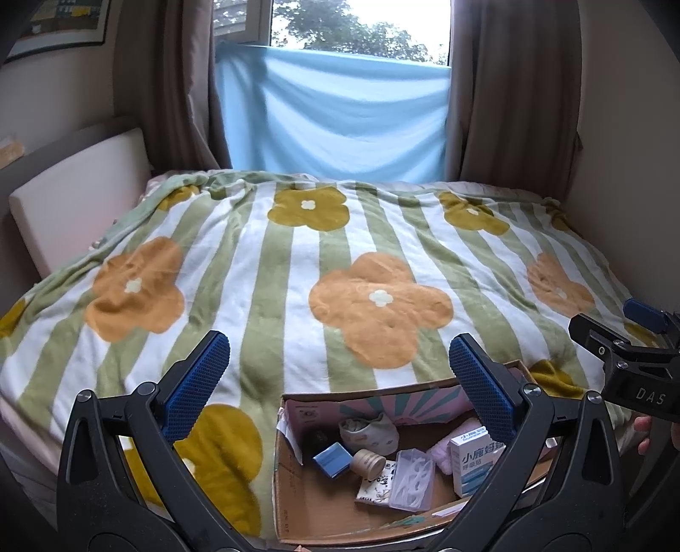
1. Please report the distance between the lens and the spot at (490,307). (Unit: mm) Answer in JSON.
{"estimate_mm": 453}
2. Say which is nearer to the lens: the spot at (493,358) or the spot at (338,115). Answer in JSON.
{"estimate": "spot at (493,358)"}
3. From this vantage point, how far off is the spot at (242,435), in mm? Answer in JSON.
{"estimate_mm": 277}
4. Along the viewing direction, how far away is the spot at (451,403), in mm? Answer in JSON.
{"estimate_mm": 279}
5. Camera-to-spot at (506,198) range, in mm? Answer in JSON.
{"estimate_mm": 927}
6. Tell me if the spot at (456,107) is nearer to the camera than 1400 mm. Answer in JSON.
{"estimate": true}
